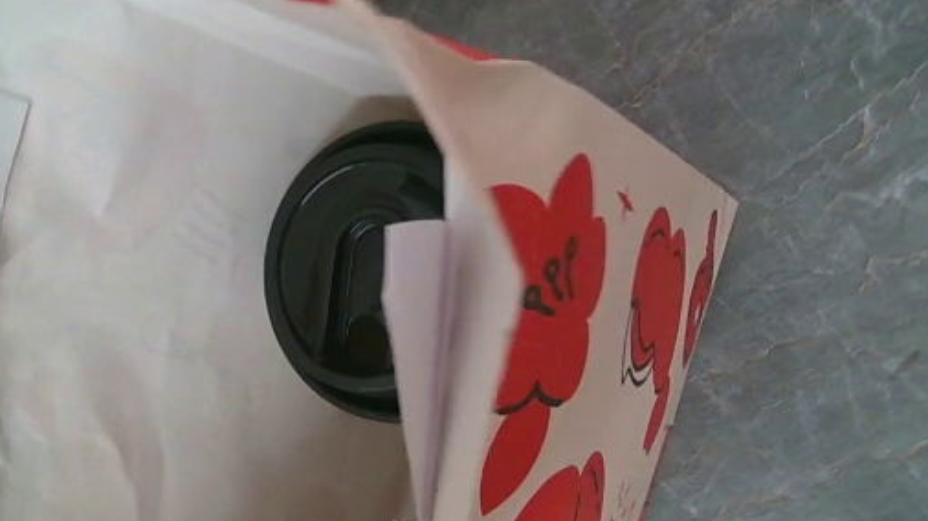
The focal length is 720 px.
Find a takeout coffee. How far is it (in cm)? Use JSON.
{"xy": [332, 292], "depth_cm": 13.9}
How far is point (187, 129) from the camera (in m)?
0.149
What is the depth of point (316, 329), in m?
0.140
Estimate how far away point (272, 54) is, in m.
0.138
